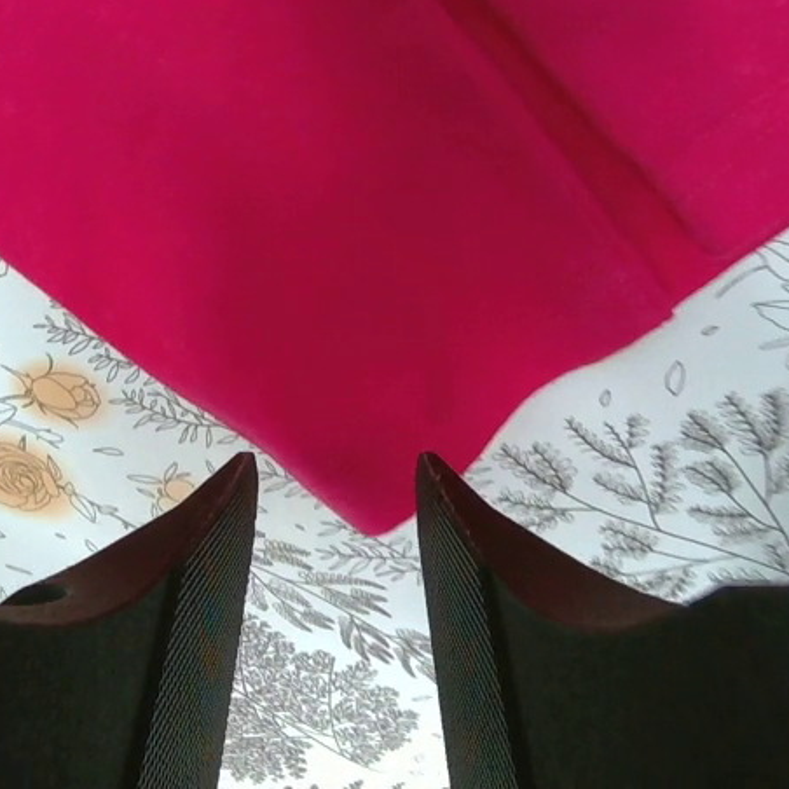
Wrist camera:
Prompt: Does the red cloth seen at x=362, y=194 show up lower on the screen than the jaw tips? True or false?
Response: False.

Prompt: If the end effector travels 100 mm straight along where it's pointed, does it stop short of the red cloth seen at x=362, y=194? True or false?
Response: False.

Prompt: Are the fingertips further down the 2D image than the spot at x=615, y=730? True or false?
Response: False.

